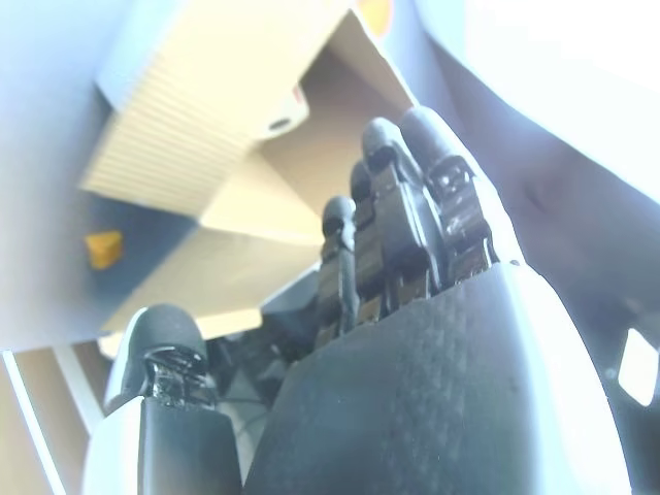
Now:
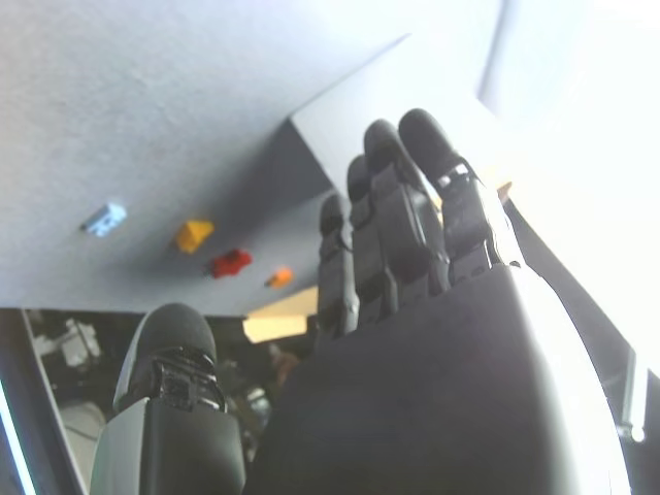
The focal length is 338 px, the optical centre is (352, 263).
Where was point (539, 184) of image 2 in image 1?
[526, 60]
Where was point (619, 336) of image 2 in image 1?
out of view
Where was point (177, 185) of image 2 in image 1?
[28, 202]
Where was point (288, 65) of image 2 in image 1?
[33, 16]
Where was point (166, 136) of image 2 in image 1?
out of view
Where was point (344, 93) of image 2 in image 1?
[137, 24]
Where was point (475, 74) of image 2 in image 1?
out of view
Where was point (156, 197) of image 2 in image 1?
[16, 222]
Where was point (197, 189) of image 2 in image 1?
[59, 200]
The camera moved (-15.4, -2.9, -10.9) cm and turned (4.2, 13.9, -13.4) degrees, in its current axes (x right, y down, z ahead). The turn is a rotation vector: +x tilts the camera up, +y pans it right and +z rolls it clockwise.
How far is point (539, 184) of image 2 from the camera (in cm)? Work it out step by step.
In image 1: (526, 60)
Lens distortion: small
Corrected for the turn = (526, 60) rotated by (-4.2, -13.9, 13.4) degrees = (462, 140)
Shift in x = 462 - 539 = -77 px
Pixels from centre = 462 - 352 = 110 px
Depth = (focal length * move right - pixels from centre * move ahead) / shift = (338 * (-15.4) - 110 * (-10.9)) / (-77) = (-5205.2 - (-1199)) / (-77) = -4006.2 / (-77) = 52.0 cm
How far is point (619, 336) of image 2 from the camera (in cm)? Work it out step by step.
In image 1: out of view, so can't triangulate
Depth by eye ~ 55.9 cm
